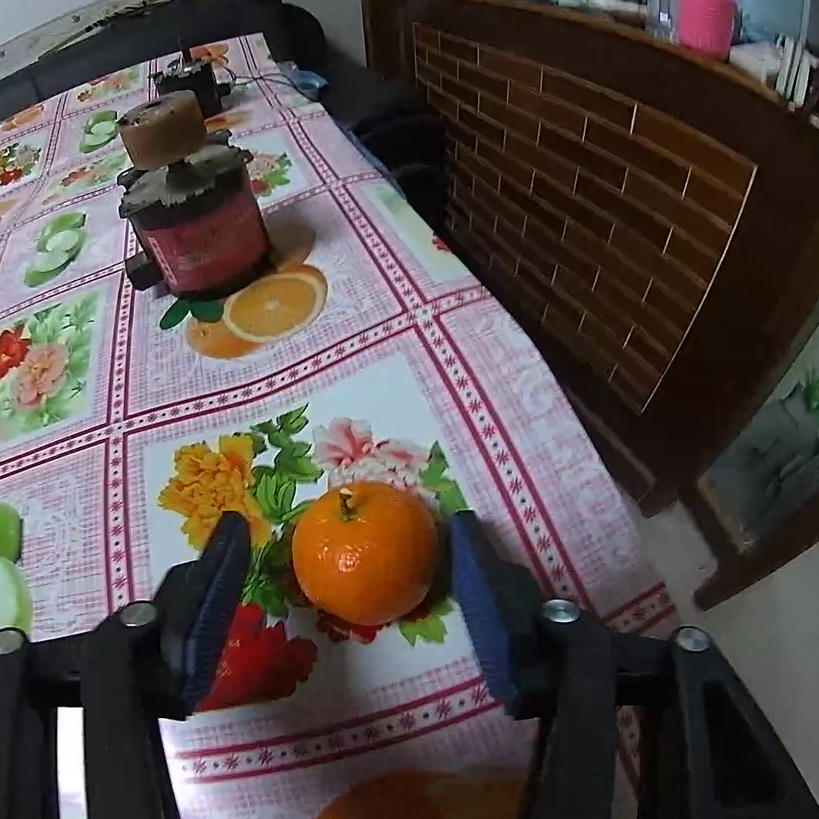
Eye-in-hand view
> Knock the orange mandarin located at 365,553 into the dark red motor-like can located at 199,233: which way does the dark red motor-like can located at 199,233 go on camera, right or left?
Left
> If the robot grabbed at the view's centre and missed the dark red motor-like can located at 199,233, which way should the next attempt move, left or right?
Left
